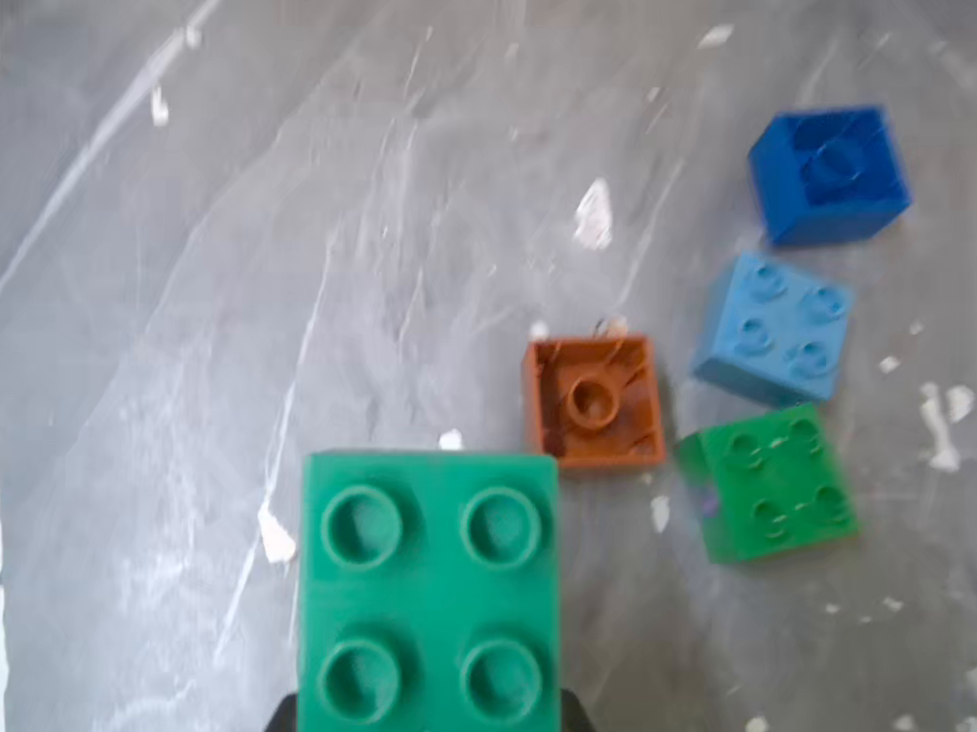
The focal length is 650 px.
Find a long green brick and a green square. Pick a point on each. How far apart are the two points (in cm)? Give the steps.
Long green brick: pixel (430, 666), depth ~ 7.8 cm
Green square: pixel (757, 466), depth ~ 16.8 cm
Difference in the image plane ~ 8.7 cm
Depth difference = 16.8 - 7.8 = 9.0 cm
Distance = sqrt(difference in the image plane**2 + depth difference**2) = sqrt(8.7**2 + 9.0**2) = 12.5 cm
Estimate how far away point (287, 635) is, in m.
0.17
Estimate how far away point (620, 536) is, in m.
0.18
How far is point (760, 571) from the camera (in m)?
0.18
